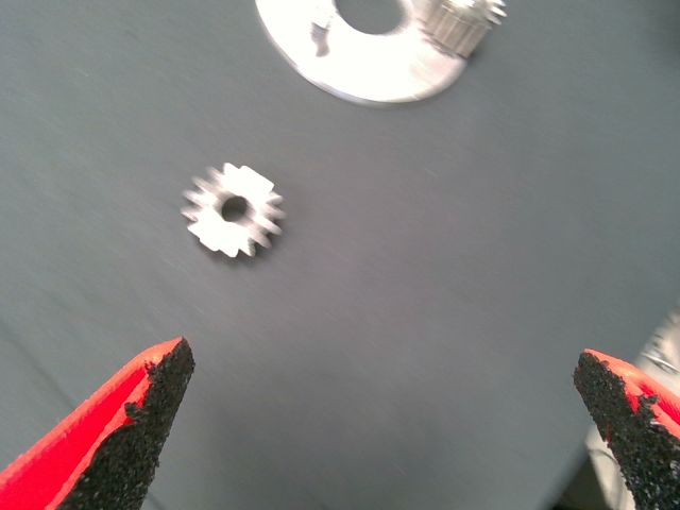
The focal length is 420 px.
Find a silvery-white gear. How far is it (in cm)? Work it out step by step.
Pixel: (232, 215)
Edges: (208, 248), (257, 175)
Span in pixels = √((257 - 208)² + (248 - 175)²) = 88 px
True span ≈ 4.1 cm
Depth = focal length × true span / span in pixels = 420 × 4.1 / 88 = 19.6 cm
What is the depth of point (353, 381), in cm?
20.6
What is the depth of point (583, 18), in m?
0.307
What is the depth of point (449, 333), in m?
0.224
